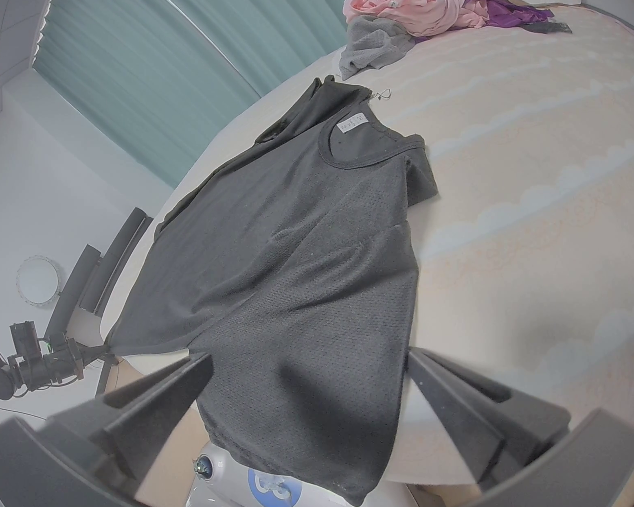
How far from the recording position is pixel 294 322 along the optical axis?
11.6 centimetres

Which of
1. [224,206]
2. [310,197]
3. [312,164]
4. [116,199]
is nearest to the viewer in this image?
[310,197]

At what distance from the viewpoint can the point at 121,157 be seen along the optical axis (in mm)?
1643

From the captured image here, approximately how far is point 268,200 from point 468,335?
0.204 m

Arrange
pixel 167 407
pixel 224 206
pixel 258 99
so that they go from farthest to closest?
pixel 258 99, pixel 224 206, pixel 167 407

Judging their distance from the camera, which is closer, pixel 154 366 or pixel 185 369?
pixel 185 369

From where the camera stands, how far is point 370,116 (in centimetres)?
20.1

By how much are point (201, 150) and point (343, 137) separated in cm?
219.7

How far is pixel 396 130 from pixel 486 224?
0.424 ft

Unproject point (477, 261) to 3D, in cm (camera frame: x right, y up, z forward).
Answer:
(7.8, -0.4, 8.9)

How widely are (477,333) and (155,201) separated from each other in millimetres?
2783

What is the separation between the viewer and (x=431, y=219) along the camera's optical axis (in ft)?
0.374

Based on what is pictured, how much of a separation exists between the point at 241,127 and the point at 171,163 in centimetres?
189.4

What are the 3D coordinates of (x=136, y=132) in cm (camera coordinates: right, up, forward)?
(-185.9, 126.5, 153.9)

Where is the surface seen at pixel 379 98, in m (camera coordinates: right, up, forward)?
(0.081, 0.193, 0.224)

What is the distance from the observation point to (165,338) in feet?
0.636

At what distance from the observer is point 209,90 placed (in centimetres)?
129.8

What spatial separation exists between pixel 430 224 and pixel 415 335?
0.203ft

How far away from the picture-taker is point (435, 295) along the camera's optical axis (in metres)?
0.093

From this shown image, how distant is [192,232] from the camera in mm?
317

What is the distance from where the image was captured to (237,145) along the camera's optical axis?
526 millimetres

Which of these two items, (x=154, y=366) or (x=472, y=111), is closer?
(x=472, y=111)

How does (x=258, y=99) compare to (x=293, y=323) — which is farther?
(x=258, y=99)
